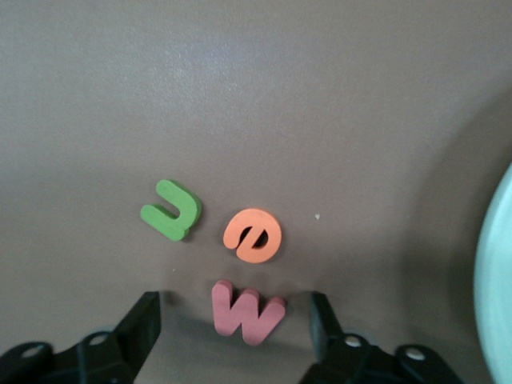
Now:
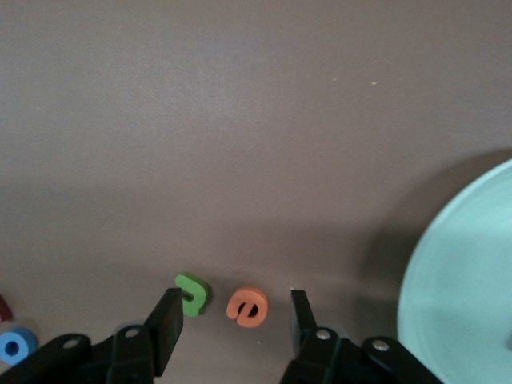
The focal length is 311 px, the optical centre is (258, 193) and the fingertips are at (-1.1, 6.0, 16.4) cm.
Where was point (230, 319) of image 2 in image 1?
[228, 249]
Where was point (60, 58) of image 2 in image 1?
out of view
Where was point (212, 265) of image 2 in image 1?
[206, 177]
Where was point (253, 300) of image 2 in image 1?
[262, 225]
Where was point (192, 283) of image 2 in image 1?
[179, 192]
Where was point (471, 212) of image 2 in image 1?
out of view
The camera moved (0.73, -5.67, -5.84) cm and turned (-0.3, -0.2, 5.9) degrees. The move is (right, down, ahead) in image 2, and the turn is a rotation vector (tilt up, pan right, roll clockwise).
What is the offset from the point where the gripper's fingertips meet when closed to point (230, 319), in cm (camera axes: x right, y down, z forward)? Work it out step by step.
Match in image 1: (228, 249)
Lens distortion: small
Corrected for the turn = (228, 249) rotated by (0.3, 0.2, -5.9) degrees = (235, 250)
Shift in y = 250 - 319 = -69 px
Pixels from centre = 250 - 193 = 57 px
Depth = (focal length * move down - pixels from centre * move ahead) / shift = (311 * (-5.67) - 57 * (-5.84)) / (-69) = (-1763.37 - (-332.88)) / (-69) = -1430.49 / (-69) = 20.7 cm
Right of the camera = (x - centre x) * depth / focal length = (230 - 258) * 20.7 / 311 = -1.9 cm
Down from the camera = (y - centre y) * depth / focal length = (319 - 193) * 20.7 / 311 = 8.4 cm
Offset = (right, down, depth) - fingertips = (-1.9, 8.4, 20.7) - (-1.1, 6.0, 16.4) = (-0.8, 2.4, 4.3) cm
Between the fingers? no
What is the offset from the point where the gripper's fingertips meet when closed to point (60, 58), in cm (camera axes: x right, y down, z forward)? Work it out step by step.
Match in image 1: out of view, so can't triangulate
Estimated depth: about 20.7 cm
Right of the camera: about -13.3 cm
Down from the camera: about -9.1 cm
Offset = (right, down, depth) - fingertips = (-13.3, -9.1, 20.7) - (-1.1, 6.0, 16.4) = (-12.2, -15.1, 4.3) cm
Between the fingers? no
